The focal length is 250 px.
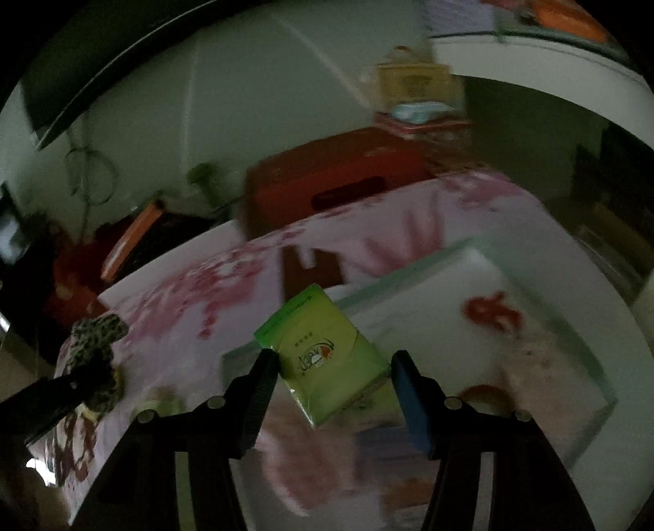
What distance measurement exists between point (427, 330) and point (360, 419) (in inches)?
4.17

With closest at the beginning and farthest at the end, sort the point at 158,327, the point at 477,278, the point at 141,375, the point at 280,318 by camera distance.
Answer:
the point at 280,318 → the point at 477,278 → the point at 141,375 → the point at 158,327

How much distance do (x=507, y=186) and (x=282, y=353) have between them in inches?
16.86

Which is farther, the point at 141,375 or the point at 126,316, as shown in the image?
the point at 126,316

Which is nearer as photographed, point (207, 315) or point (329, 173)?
point (207, 315)

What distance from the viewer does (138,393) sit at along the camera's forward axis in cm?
24.4

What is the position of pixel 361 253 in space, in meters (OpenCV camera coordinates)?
(0.036, -0.043, 0.307)

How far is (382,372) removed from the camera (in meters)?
0.107

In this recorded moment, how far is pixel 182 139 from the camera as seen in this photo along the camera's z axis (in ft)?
1.623

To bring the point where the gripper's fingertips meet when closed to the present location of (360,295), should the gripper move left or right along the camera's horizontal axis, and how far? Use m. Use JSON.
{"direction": "right", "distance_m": 0.026}

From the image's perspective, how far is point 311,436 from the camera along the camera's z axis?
0.144 m

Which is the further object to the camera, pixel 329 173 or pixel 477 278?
pixel 329 173

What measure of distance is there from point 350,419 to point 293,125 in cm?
66.8

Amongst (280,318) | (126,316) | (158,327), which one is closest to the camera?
(280,318)

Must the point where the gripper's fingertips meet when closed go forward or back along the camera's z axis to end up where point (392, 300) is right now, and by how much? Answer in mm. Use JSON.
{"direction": "forward", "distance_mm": 119}

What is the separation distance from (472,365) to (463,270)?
4.30 inches

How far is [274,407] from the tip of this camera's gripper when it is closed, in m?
0.073

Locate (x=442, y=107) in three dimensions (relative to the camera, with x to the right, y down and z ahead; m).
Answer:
(0.249, -0.408, 0.418)

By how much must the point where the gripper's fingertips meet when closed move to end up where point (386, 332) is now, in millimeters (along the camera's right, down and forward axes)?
(49, 4, 98)

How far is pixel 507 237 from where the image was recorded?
10.19 inches

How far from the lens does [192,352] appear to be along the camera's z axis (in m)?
0.272

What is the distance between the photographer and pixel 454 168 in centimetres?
47.4

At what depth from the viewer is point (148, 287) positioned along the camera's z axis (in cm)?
41.0

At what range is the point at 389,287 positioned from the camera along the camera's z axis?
0.242m

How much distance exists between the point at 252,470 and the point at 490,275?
0.300m

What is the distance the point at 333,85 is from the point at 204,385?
705mm

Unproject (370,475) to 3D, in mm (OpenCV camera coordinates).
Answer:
(25, 121, 129)
